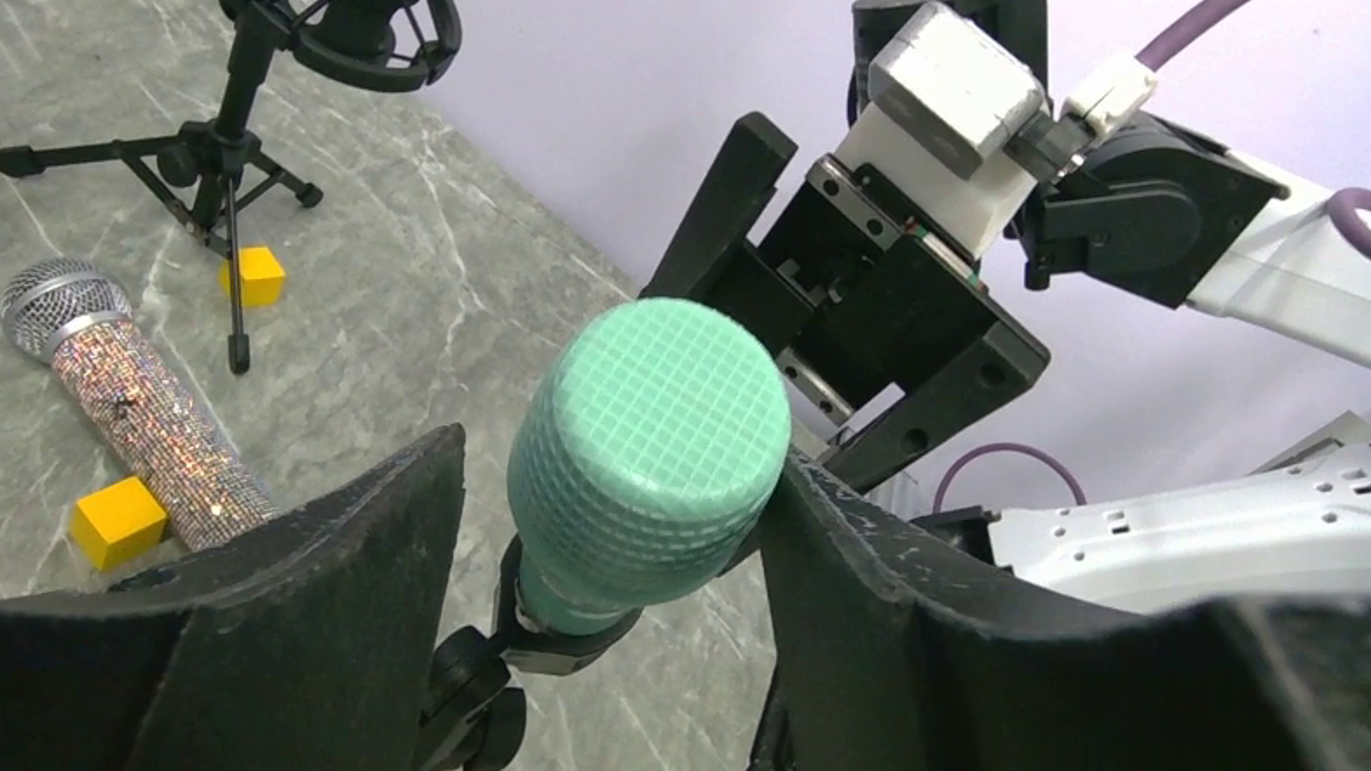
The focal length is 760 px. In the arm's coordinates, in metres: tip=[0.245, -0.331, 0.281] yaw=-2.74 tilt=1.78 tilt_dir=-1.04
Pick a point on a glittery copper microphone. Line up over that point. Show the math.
Glittery copper microphone: pixel (63, 304)
Going straight down, the gripper lands at: (456, 633)
Gap right in the picture ≈ -0.177 m
Gap up in the picture ≈ 0.176 m
Picture right, in the arm's axes = (cos(yaw), sin(yaw)) = (cos(-2.74), sin(-2.74)) = (-0.920, -0.391)
Picture up, in the arm's axes = (-sin(yaw), cos(yaw)) = (0.391, -0.920)
Move = gap right × picture right + gap up × picture up = -0.177 × (-0.920, -0.391) + 0.176 × (0.391, -0.920) = (0.232, -0.093) m
New position = tip + move = (0.245, -0.331) + (0.232, -0.093) = (0.477, -0.424) m
Distance to move = √(0.232² + (-0.093)²) = 0.250 m
Lined up already (within 0.02 m)? 0.250 ≥ 0.02, so no
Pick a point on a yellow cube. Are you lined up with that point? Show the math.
Yellow cube: pixel (121, 518)
Going straight down, the gripper lands at: (456, 633)
Gap right in the picture ≈ -0.108 m
Gap up in the picture ≈ 0.100 m
Picture right, in the arm's axes = (cos(yaw), sin(yaw)) = (cos(-2.74), sin(-2.74)) = (-0.920, -0.391)
Picture up, in the arm's axes = (-sin(yaw), cos(yaw)) = (0.391, -0.920)
Move = gap right × picture right + gap up × picture up = -0.108 × (-0.920, -0.391) + 0.100 × (0.391, -0.920) = (0.138, -0.050) m
New position = tip + move = (0.245, -0.331) + (0.138, -0.050) = (0.383, -0.381) m
Distance to move = √(0.138² + (-0.050)²) = 0.147 m
Lined up (within 0.02 m)? 0.147 ≥ 0.02, so no
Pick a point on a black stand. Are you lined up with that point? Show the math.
Black stand: pixel (203, 156)
Going straight down, the gripper lands at: (456, 633)
Gap right in the picture ≈ -0.171 m
Gap up in the picture ≈ 0.282 m
Picture right, in the arm's axes = (cos(yaw), sin(yaw)) = (cos(-2.74), sin(-2.74)) = (-0.920, -0.391)
Picture up, in the arm's axes = (-sin(yaw), cos(yaw)) = (0.391, -0.920)
Move = gap right × picture right + gap up × picture up = -0.171 × (-0.920, -0.391) + 0.282 × (0.391, -0.920) = (0.268, -0.193) m
New position = tip + move = (0.245, -0.331) + (0.268, -0.193) = (0.513, -0.524) m
Distance to move = √(0.268² + (-0.193)²) = 0.330 m
Lined up (within 0.02 m)? 0.330 ≥ 0.02, so no
